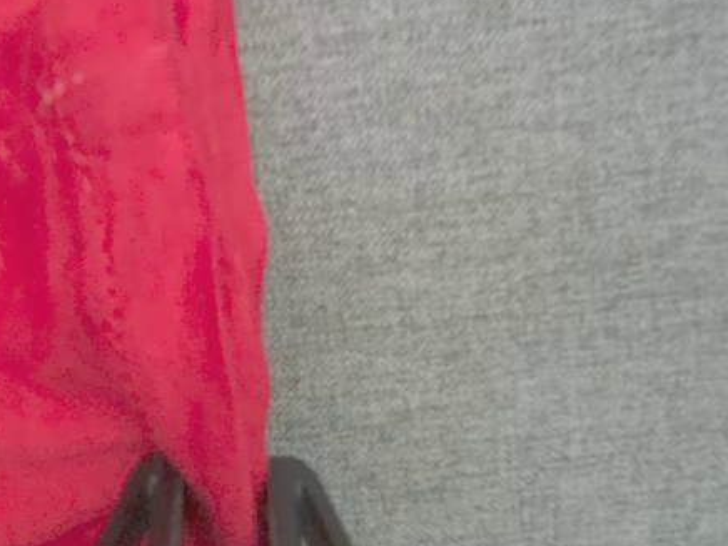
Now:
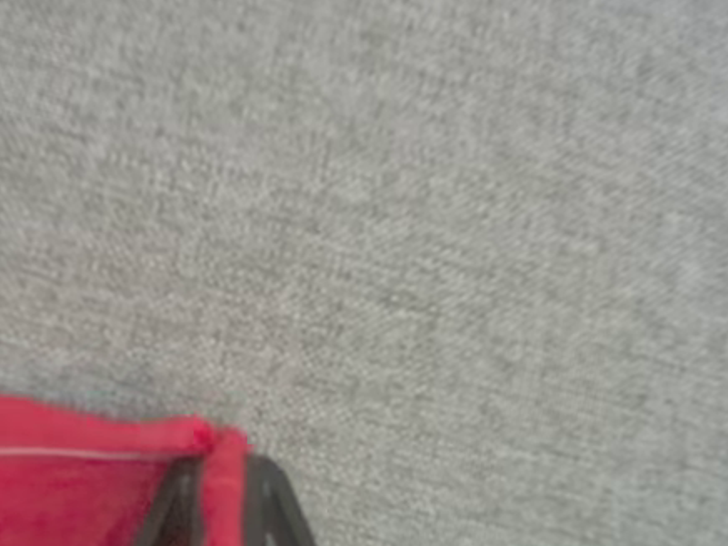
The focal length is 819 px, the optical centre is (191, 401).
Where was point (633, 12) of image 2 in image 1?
out of view
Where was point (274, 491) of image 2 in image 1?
on the gripper
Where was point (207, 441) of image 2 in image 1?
moved
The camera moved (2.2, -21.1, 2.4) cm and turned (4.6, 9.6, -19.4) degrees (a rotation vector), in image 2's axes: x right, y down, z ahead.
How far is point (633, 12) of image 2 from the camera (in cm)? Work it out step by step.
Match in image 1: out of view, so can't triangulate
Depth by eye ≈ 11.1 cm
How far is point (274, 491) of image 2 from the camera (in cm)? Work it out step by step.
Match in image 1: it moves with the camera, so can't triangulate
Depth by eye ≈ 8.9 cm
